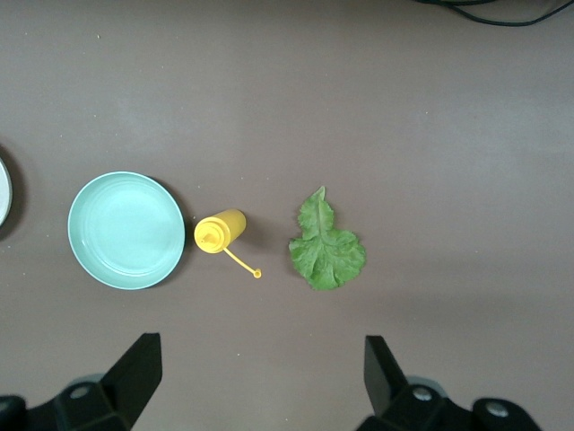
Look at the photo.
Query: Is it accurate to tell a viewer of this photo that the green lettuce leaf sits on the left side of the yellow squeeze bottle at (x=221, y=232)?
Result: no
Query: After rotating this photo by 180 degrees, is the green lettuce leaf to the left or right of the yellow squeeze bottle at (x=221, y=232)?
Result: left
